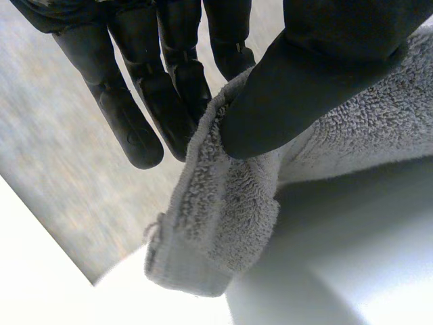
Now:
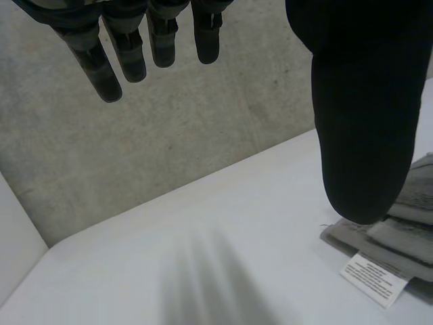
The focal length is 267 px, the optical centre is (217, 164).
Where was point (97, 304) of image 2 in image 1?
out of view
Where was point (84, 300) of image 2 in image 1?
out of view
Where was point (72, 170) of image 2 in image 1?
[103, 194]
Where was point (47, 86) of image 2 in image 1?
[62, 108]
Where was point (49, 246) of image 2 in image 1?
[93, 283]
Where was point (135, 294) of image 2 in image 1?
out of view
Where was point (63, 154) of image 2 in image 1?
[91, 179]
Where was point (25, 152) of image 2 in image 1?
[51, 183]
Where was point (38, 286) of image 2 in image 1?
out of view
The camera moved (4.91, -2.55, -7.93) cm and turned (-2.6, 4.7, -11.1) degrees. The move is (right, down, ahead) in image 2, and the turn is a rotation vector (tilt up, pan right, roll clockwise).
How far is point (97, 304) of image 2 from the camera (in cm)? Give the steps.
Match in image 1: out of view, so can't triangulate
Depth by eye ≈ 33.1 cm
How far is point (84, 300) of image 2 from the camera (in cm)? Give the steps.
Match in image 1: out of view, so can't triangulate
Depth by eye ≈ 34.8 cm
